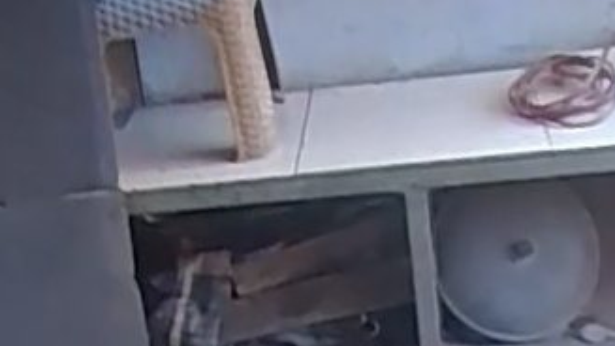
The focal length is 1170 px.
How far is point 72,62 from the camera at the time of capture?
5.039ft

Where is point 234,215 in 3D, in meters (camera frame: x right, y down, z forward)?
(-0.111, 0.064, 1.800)

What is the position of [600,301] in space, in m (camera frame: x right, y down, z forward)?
(0.467, 0.206, 1.851)

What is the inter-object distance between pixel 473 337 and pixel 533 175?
274 mm

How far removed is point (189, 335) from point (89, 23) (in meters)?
0.557

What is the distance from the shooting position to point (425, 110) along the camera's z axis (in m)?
1.771

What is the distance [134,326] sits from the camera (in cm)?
154.6

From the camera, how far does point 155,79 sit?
1.918 metres

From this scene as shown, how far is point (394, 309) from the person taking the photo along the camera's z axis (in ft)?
6.013

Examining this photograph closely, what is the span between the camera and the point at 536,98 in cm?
179.0

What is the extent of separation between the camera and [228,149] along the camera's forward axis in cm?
174.2

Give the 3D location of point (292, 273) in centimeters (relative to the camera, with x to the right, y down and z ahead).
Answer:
(-2.3, 15.9, 186.6)

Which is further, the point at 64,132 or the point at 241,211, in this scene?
the point at 241,211

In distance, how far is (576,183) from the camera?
176.9 centimetres

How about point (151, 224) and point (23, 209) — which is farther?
point (151, 224)

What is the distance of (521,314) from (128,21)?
74.8cm

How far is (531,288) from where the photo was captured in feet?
5.981

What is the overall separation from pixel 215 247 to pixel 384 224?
270 millimetres

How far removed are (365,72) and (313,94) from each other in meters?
0.097

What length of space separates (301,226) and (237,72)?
0.945ft

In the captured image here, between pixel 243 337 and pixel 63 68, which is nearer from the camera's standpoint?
pixel 63 68
